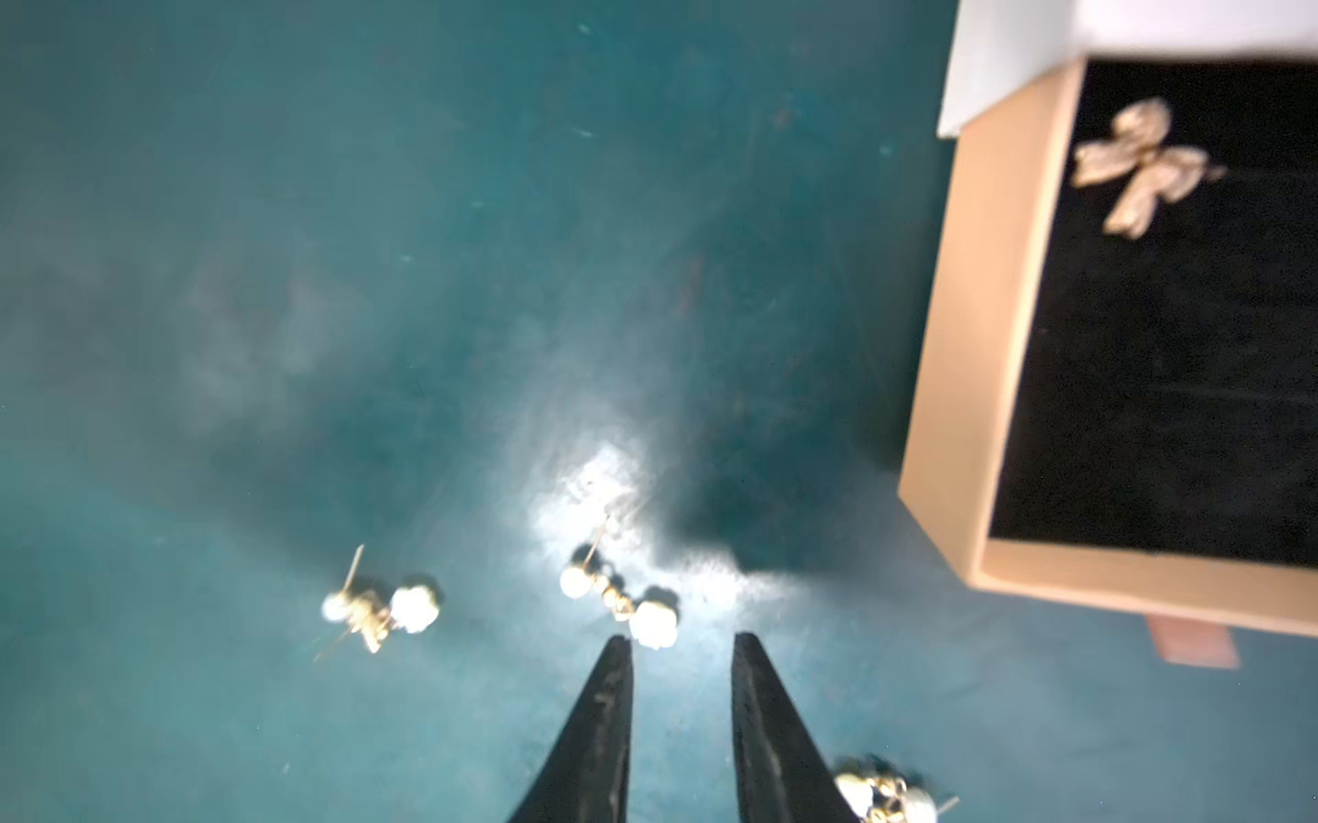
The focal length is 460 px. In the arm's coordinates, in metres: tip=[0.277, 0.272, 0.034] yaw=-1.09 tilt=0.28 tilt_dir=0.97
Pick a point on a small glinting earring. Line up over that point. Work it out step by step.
Small glinting earring: pixel (350, 607)
Where the gripper would land: (694, 593)
Gap right in the image ≈ -0.099 m
Gap up in the image ≈ -0.012 m
Image right, in the arm's axes = (cos(yaw), sin(yaw)) = (cos(-1.09), sin(-1.09)) = (0.462, -0.887)
Image up, in the arm's axes = (-sin(yaw), cos(yaw)) = (0.887, 0.462)
Move = gap right × image right + gap up × image up = -0.099 × (0.462, -0.887) + (-0.012) × (0.887, 0.462) = (-0.056, 0.082) m
Goal = tip + move = (0.277, 0.272) + (-0.056, 0.082) = (0.221, 0.354) m
Length of the move = √((-0.056)² + 0.082²) = 0.099 m
Lined up already (within 0.02 m)? 0.099 ≥ 0.02, so no
